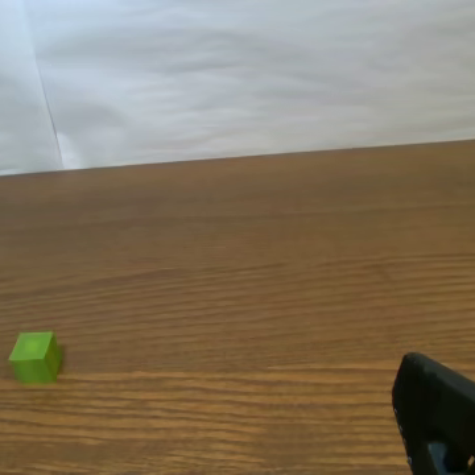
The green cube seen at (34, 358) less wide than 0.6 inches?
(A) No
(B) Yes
(A) No

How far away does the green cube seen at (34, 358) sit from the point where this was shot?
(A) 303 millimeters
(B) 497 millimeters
(A) 303 millimeters

